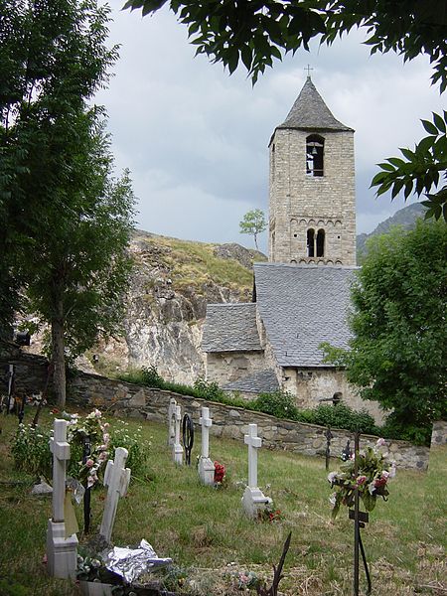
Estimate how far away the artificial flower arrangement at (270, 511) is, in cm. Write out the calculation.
Edges: (257, 515), (283, 515)
True span ≈ 31.4 cm
Span in the image = 283 - 257 = 26 px
Focal length ≈ 590 px
Distance = focal length · true span / span in the image = 590 · 31.4 / 26 = 712.5 cm
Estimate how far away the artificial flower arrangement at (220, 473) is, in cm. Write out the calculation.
Edges: (219, 462), (218, 485)
True span ≈ 36.4 cm
Span in the image = √((219 - 218)² + (485 - 462)²) = 23 px
Distance = focal length · true span / span in the image = 590 · 36.4 / 23 = 933.7 cm
